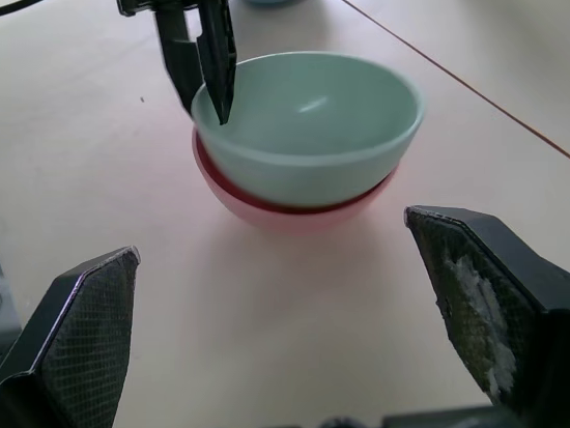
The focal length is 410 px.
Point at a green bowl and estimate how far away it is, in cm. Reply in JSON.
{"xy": [322, 123], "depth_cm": 27.4}
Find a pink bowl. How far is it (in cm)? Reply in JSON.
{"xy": [269, 217], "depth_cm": 22.6}
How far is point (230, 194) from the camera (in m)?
0.226
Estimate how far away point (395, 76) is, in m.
0.237
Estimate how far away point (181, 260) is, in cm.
25.3
